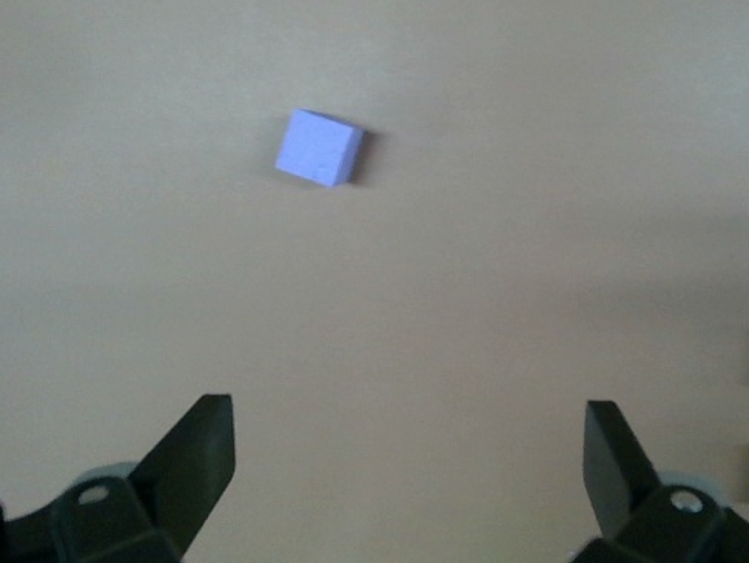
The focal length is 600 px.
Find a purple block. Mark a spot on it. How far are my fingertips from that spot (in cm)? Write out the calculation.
Where the fingertips would meet: at (409, 431), depth ≈ 16.4 cm
Purple block: at (321, 145), depth ≈ 56.7 cm
Ahead = object depth - fingertip depth = 56.7 - 16.4 = 40.3 cm
Right of the fingertips ≈ -10.9 cm
Down from the fingertips ≈ -11.9 cm
Distance = √(ahead² + right² + down²) = √(40.3² + (-10.9)² + (-11.9)²) = 43.4 cm
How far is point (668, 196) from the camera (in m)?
0.61
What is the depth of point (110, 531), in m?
0.10
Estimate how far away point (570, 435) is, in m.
0.64
